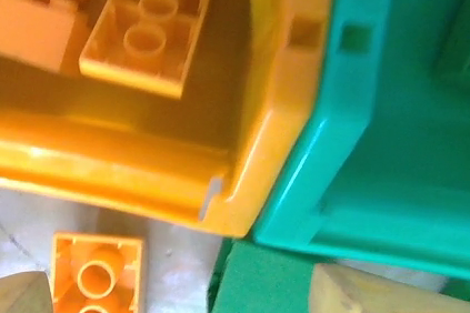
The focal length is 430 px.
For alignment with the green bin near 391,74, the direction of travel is right.
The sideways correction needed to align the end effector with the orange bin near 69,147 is 32 mm to the left.
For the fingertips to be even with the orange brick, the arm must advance 40 mm.
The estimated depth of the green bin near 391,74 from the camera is 162 mm.
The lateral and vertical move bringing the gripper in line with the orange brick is 29 mm to the left and 51 mm down.
